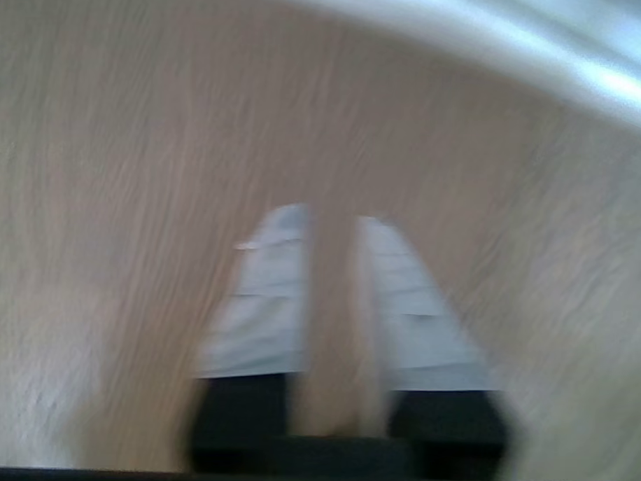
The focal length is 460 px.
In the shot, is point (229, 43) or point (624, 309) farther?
point (624, 309)

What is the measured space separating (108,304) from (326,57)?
25.0cm

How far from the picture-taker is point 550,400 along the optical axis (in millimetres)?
841

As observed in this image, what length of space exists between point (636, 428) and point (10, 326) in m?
1.396

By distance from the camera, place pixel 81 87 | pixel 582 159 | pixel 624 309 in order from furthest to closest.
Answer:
pixel 624 309, pixel 582 159, pixel 81 87

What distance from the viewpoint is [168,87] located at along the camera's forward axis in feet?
0.970

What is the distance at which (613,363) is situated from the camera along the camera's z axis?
92.5 cm

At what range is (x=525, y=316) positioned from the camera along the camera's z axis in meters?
0.669

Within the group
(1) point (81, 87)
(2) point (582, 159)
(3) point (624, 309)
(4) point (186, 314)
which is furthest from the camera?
(3) point (624, 309)

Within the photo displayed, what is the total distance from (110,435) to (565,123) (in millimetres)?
567

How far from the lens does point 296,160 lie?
369 mm

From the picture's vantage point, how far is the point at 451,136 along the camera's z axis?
44.9 cm

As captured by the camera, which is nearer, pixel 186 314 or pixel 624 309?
pixel 186 314

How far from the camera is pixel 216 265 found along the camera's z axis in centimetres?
36.9

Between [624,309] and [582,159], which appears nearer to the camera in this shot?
[582,159]

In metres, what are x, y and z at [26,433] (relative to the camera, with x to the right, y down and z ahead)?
(-0.231, 0.152, 0.338)

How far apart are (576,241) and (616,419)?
0.676 meters

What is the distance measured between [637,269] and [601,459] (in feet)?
2.091

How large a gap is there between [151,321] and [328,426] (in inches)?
10.84

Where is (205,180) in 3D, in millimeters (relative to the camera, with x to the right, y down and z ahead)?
(-86, -45, 335)

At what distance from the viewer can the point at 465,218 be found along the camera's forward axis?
0.511m

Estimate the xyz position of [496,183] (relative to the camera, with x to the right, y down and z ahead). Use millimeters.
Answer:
(191, -63, 514)

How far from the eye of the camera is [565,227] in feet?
2.052
